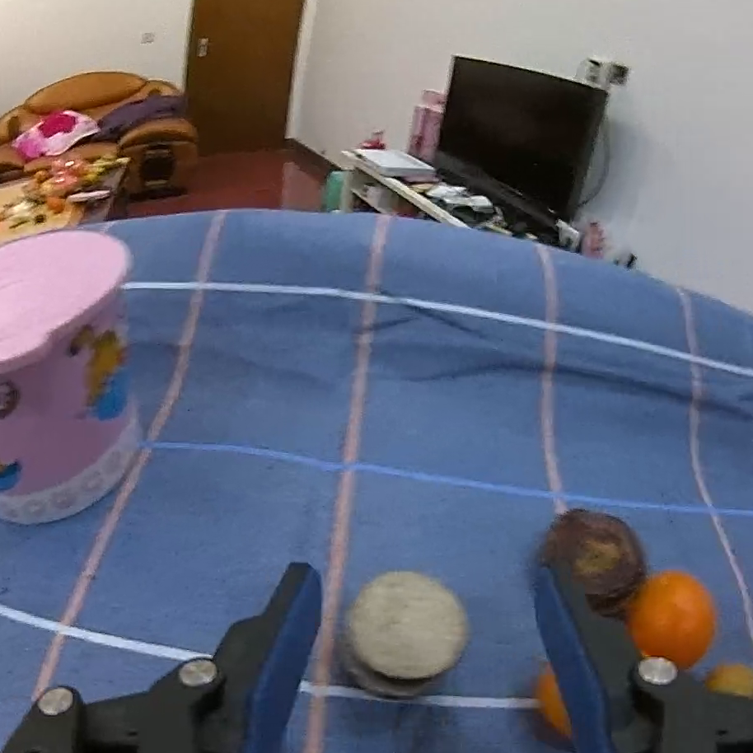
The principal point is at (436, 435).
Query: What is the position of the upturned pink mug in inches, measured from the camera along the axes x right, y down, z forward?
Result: -4.8, -0.7, 4.6
